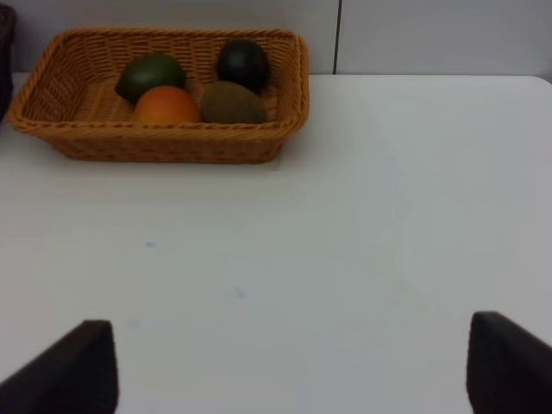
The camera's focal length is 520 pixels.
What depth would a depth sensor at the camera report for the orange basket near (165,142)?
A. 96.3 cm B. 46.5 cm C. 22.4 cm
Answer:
B. 46.5 cm
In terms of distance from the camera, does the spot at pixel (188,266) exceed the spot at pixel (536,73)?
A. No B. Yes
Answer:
A. No
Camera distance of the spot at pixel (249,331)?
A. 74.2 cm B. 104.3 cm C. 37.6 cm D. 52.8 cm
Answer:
C. 37.6 cm
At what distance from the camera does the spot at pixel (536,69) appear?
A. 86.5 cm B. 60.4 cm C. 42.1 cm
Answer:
B. 60.4 cm
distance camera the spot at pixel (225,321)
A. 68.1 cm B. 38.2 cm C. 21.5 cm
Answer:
B. 38.2 cm
